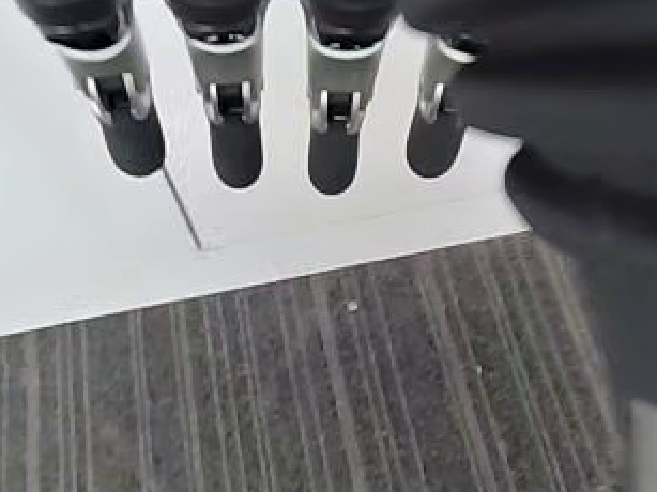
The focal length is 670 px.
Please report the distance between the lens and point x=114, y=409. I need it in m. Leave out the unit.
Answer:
0.654
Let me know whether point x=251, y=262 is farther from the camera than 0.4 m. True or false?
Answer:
True
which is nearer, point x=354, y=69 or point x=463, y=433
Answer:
point x=354, y=69
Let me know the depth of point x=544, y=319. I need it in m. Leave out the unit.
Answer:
0.650
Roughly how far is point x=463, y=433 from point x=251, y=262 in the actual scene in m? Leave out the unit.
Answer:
0.262
